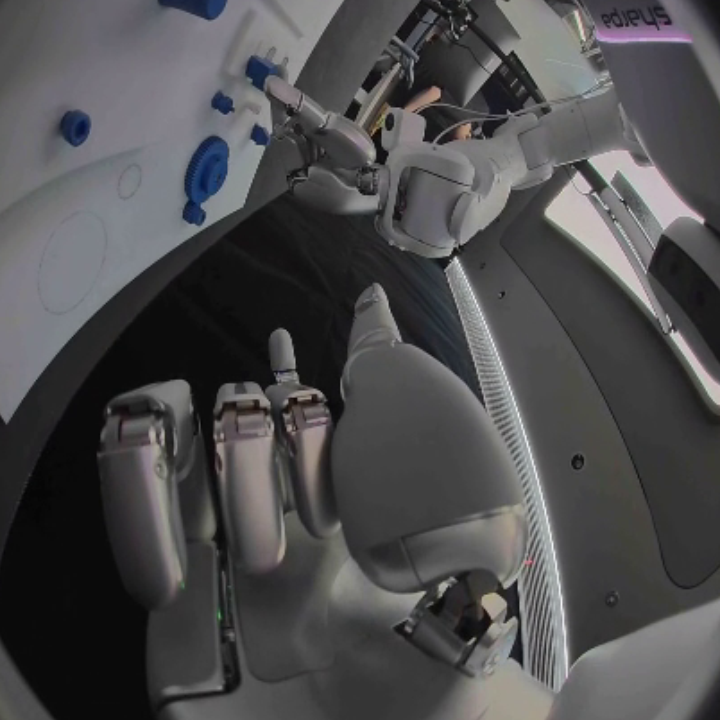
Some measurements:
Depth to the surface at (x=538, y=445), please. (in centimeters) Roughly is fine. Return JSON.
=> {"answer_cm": 131}
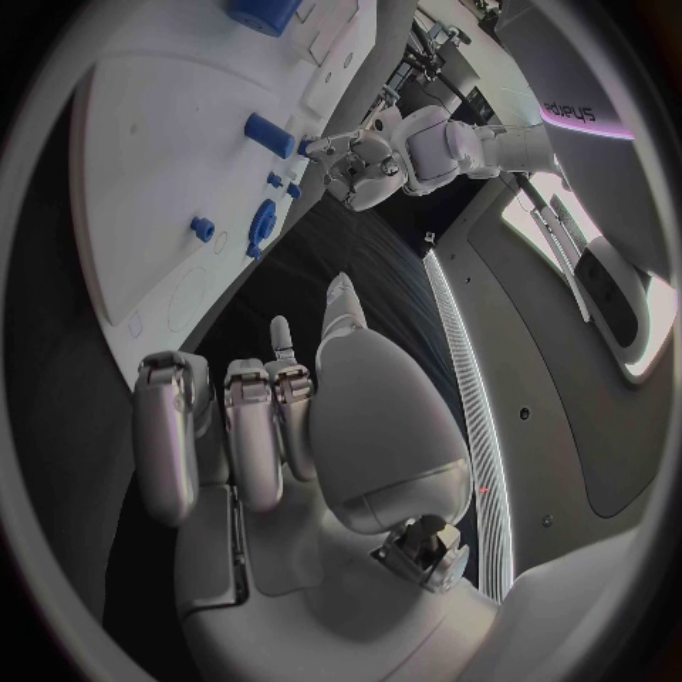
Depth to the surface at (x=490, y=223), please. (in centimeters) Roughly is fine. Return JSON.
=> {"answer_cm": 191}
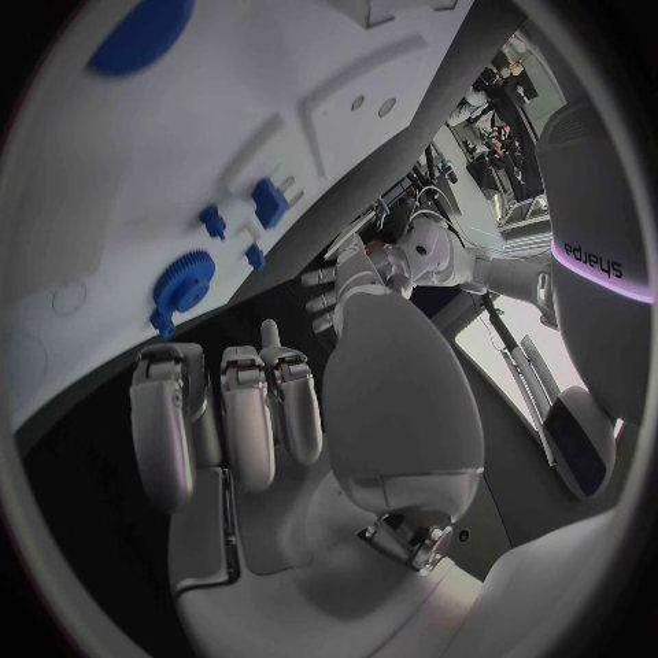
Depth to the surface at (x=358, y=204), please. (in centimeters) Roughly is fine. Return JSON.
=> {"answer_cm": 49}
